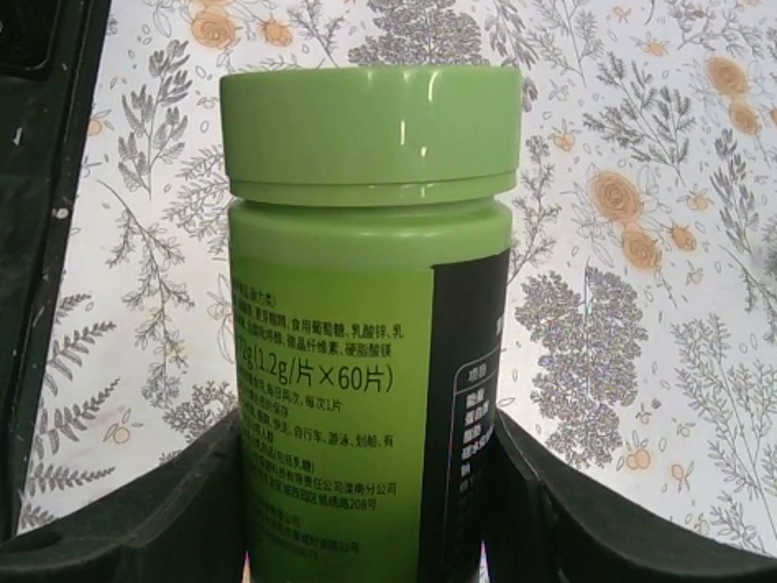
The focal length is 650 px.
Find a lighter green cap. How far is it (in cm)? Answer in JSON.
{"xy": [335, 137], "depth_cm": 8.7}
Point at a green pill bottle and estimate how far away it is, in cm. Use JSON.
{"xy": [368, 227], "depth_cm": 9.1}
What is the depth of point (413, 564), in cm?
11.3
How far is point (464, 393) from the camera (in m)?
0.10
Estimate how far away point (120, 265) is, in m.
0.33
